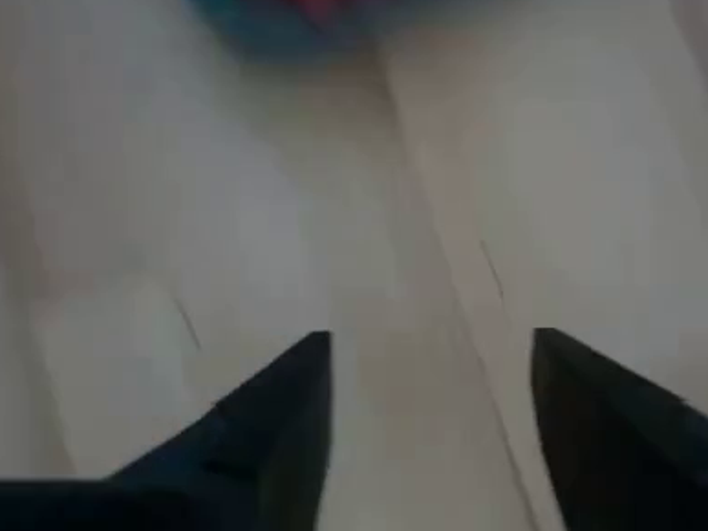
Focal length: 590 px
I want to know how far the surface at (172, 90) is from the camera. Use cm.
The camera is 20.2 centimetres from the surface at (172, 90).

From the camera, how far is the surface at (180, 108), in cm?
The camera is 20.2 centimetres from the surface at (180, 108).

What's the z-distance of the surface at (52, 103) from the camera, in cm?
It's 20.0 centimetres away.

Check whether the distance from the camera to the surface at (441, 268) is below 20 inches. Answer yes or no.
yes

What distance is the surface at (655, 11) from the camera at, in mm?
The depth is 213 millimetres.

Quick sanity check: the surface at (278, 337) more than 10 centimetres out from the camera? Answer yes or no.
yes

